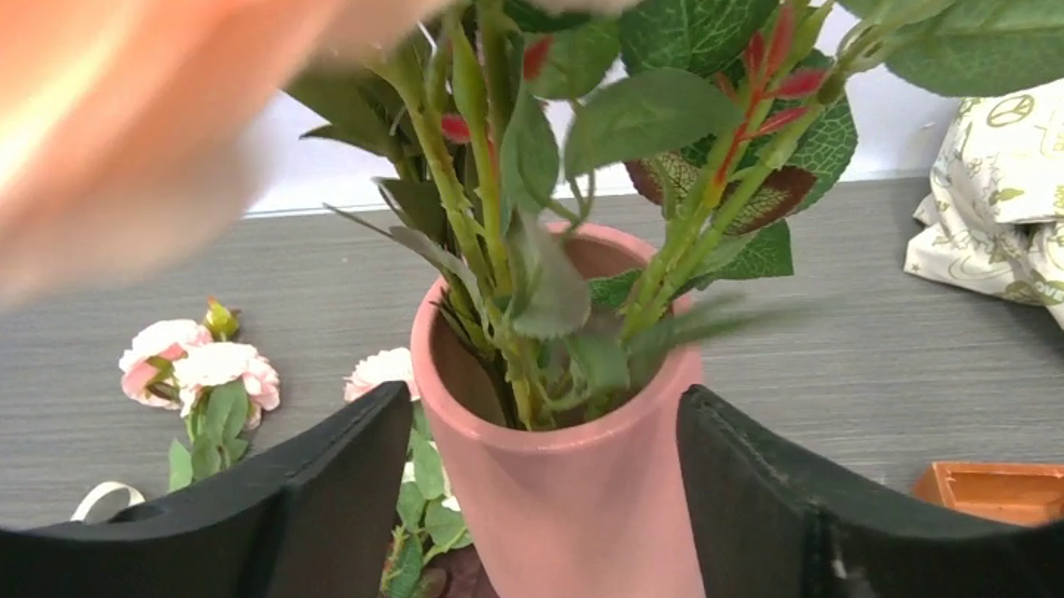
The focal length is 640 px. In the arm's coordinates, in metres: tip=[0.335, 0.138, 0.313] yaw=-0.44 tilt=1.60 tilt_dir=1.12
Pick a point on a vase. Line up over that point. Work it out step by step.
Vase: pixel (570, 493)
Where the gripper would land: (560, 474)
Gap right in the image ≈ 0.001 m
Gap up in the image ≈ 0.000 m
Image right, in the arm's axes = (cos(yaw), sin(yaw)) = (cos(-0.44), sin(-0.44)) = (0.905, -0.426)
Image up, in the arm's axes = (-sin(yaw), cos(yaw)) = (0.426, 0.905)
Move = gap right × image right + gap up × image up = 0.001 × (0.905, -0.426) + 0.000 × (0.426, 0.905) = (0.001, 0.000) m
Goal = tip + move = (0.335, 0.138) + (0.001, 0.000) = (0.336, 0.138) m
Distance to move = √(0.001² + 0.000²) = 0.001 m
Lined up before the move (within 0.02 m)? 0.001 < 0.02, so yes
